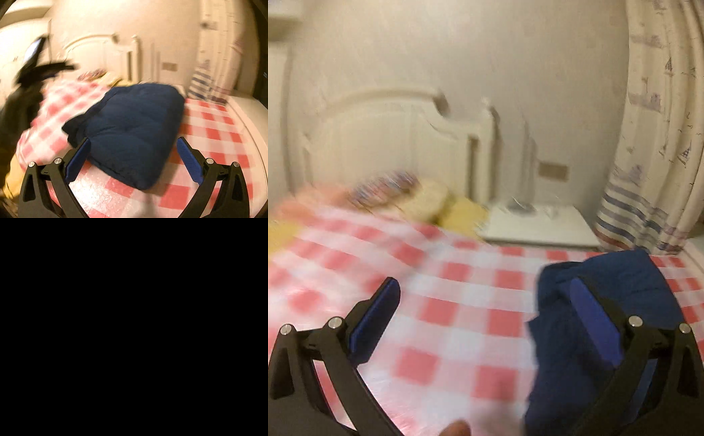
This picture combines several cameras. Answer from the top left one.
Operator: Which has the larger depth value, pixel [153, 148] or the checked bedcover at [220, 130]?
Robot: checked bedcover at [220, 130]
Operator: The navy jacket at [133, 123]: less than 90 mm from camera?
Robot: no
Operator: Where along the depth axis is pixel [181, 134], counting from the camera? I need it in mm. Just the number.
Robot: 303
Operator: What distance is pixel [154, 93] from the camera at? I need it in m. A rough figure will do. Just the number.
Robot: 0.30
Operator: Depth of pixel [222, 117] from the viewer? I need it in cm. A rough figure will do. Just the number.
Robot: 36
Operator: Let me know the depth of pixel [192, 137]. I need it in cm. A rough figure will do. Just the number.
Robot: 29
